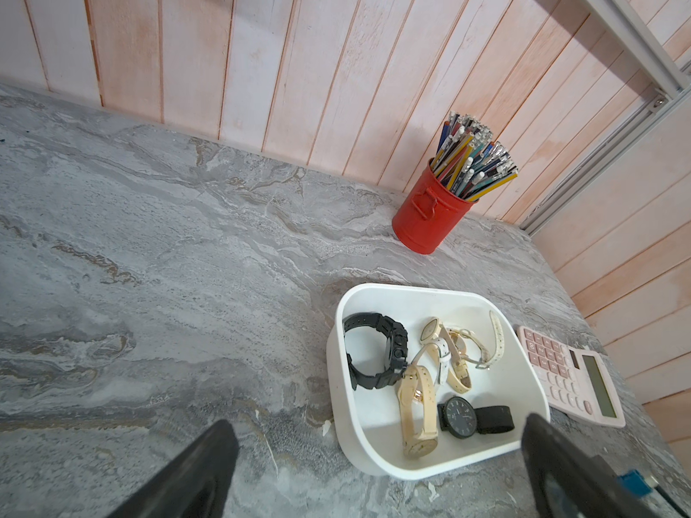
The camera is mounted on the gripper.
which way vertically in the image should the gripper go to move toward the beige watch at pixel (419,443), down or up?

down

Is moving left what the storage box at pixel (356,421) must do to come in line with the stationary gripper? True or false?

false

Moving the slim black watch at pixel (465,419) horizontally to reach the storage box at pixel (356,421): right or left?

left

Would advancing the gripper 2.6 inches along its pointing direction leave the fingertips short of the point level with the slim black watch at pixel (465,419)? True or false?

true

hey, quick one: if someone slid the chunky black watch at pixel (375,320) over to the storage box at pixel (356,421), would it be getting closer to the camera or farther from it?

closer

is the beige watch at pixel (419,443) sitting to the left of the fingers? True or false?

false

